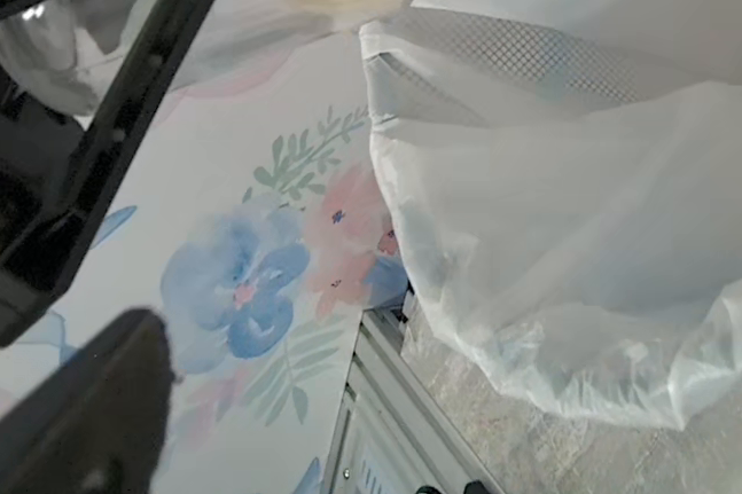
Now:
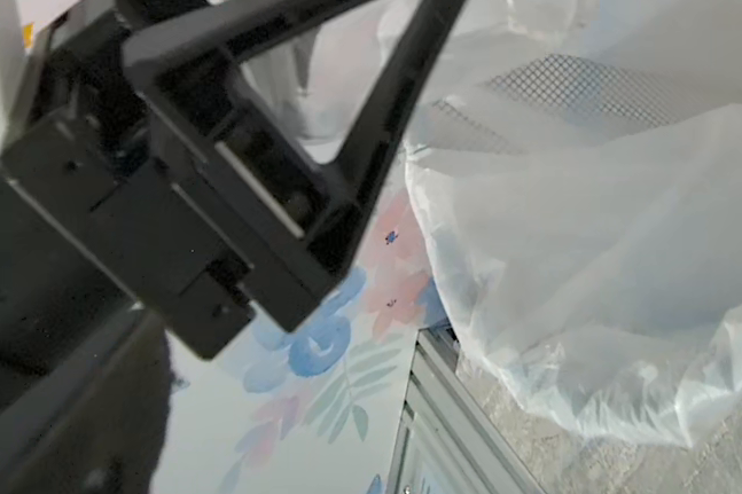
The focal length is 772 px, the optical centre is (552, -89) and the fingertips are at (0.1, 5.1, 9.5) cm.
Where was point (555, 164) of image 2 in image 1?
[526, 138]
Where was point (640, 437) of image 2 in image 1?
[623, 418]
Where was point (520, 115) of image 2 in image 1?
[488, 87]
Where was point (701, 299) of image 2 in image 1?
[679, 278]
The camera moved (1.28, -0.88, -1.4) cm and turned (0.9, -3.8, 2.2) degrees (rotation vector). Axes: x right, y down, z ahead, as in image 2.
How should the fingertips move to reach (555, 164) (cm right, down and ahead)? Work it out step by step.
Match in image 1: (526, 138)
Lens distortion: small
Corrected for the turn = (526, 138) rotated by (-0.9, 3.8, -2.2) degrees = (586, 151)
Disparity in x = 586 - 555 = 31 px
Pixels from centre = 586 - 552 = 34 px
Depth = (focal length * move right - pixels from centre * move ahead) / disparity = (772 * 1.28 - 34 * (-1.4)) / 31 = (988.16 - (-47.6)) / 31 = 1035.76 / 31 = 33.4 cm
Right of the camera: about 0.1 cm
Down from the camera: about 10.3 cm
Offset = (right, down, depth) - fingertips = (0.1, 10.3, 33.4) - (0.1, 5.1, 9.5) = (0.0, 5.2, 23.9) cm
Would the fingertips close on that exact spot? no
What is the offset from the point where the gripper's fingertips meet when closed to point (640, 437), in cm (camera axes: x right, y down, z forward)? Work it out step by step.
Match in image 1: (623, 418)
Lens distortion: small
Corrected for the turn = (623, 418) rotated by (-0.9, 3.8, -2.2) degrees = (696, 436)
Disparity in x = 696 - 640 = 56 px
Pixels from centre = 696 - 552 = 144 px
Depth = (focal length * move right - pixels from centre * move ahead) / disparity = (772 * 1.28 - 144 * (-1.4)) / 56 = (988.16 - (-201.6)) / 56 = 1189.76 / 56 = 21.2 cm
Right of the camera: about 2.4 cm
Down from the camera: about 13.5 cm
Offset = (right, down, depth) - fingertips = (2.4, 13.5, 21.2) - (0.1, 5.1, 9.5) = (2.3, 8.4, 11.7) cm
Would the fingertips close on that exact spot? no
